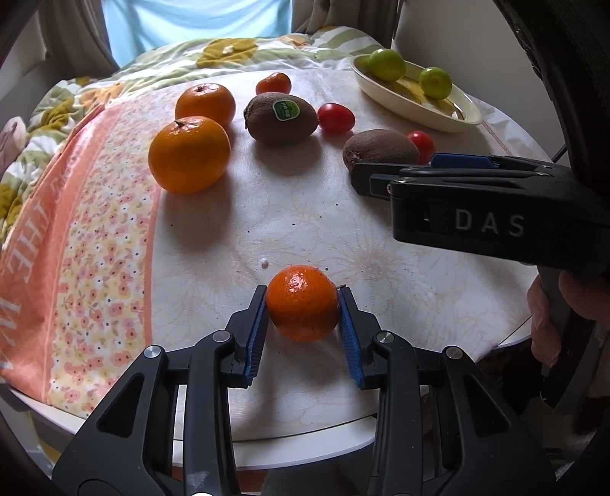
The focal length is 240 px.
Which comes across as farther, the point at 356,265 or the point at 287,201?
the point at 287,201

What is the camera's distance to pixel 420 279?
0.137m

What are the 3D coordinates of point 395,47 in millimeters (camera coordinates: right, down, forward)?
(551, -1118, 1003)

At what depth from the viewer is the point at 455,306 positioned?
127 mm

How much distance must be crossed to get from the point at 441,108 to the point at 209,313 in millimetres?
367

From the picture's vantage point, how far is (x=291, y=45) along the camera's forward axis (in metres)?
0.691

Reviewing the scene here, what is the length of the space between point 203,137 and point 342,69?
760 millimetres

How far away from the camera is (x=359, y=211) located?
0.160 m

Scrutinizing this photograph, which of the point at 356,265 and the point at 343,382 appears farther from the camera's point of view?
the point at 356,265

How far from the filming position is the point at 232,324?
84 mm

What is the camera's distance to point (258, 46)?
0.657 meters

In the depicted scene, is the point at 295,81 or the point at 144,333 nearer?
the point at 144,333

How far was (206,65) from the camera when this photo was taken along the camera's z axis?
0.658 m

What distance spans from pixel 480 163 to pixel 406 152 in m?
0.056

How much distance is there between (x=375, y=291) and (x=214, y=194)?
12.7cm

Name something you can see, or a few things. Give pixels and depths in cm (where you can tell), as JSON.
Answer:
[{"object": "round table", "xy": [305, 446]}, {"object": "small mandarin", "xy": [302, 301], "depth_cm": 9.3}]

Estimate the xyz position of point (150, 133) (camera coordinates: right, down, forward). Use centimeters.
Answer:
(-16.6, -10.8, 19.6)

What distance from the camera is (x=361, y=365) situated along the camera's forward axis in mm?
65
